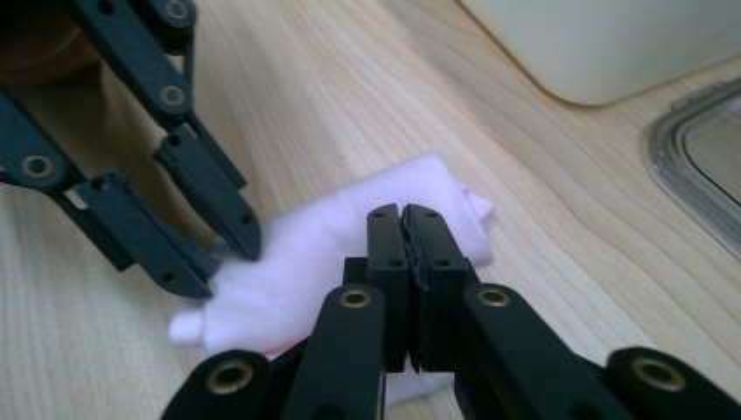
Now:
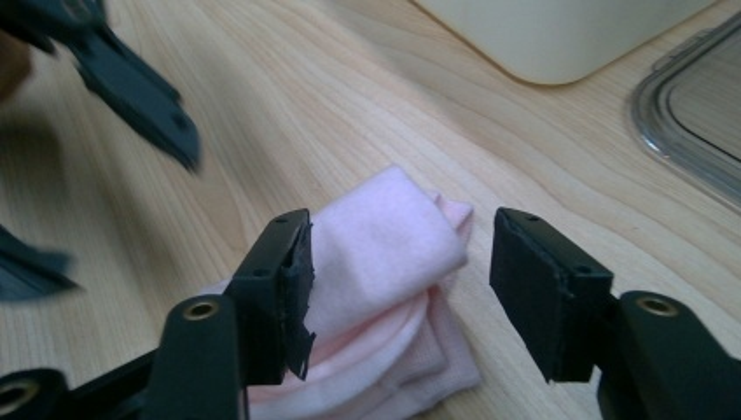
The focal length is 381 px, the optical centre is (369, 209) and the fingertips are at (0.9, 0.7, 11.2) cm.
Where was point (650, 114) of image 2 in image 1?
[666, 149]
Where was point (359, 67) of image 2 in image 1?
[392, 48]
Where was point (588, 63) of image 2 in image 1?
[613, 91]
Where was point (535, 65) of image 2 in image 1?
[566, 83]
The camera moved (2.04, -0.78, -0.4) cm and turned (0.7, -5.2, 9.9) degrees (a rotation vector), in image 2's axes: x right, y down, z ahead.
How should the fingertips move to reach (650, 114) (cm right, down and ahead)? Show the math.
Same point in image 1: (666, 149)
Lens distortion: small
With the camera's turn undone = (666, 149) rotated by (-0.7, 5.2, -9.9) degrees = (709, 92)
Shift in x = 709 - 650 = 59 px
Pixels from centre = 709 - 369 = 340 px
Depth = (focal length * move right - pixels from centre * move ahead) / shift = (381 * 2.04 - 340 * (-0.4)) / 59 = (777.24 - (-136)) / 59 = 913.24 / 59 = 15.5 cm
Right of the camera ~ 11.6 cm
Down from the camera ~ -3.9 cm
From the fingertips = (right, down, depth) - fingertips = (11.6, -3.9, 15.5) - (0.9, 0.7, 11.2) = (10.7, -4.6, 4.3) cm
Would closing now pinch that exact spot? no
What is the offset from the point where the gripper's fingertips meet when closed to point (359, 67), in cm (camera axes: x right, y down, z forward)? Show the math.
Same point in image 1: (392, 48)
Lens distortion: small
With the camera's turn undone = (392, 48) rotated by (-0.7, 5.2, -9.9) degrees = (399, 48)
Shift in x = 399 - 359 = 40 px
Pixels from centre = 399 - 369 = 30 px
Depth = (focal length * move right - pixels from centre * move ahead) / shift = (381 * 2.04 - 30 * (-0.4)) / 40 = (777.24 - (-12)) / 40 = 789.24 / 40 = 19.7 cm
Right of the camera = (x - centre x) * depth / focal length = (359 - 369) * 19.7 / 381 = -0.5 cm
Down from the camera = (y - centre y) * depth / focal length = (67 - 209) * 19.7 / 381 = -7.3 cm
From the fingertips = (right, down, depth) - fingertips = (-0.5, -7.3, 19.7) - (0.9, 0.7, 11.2) = (-1.4, -8.0, 8.5) cm
Would closing now pinch that exact spot? no
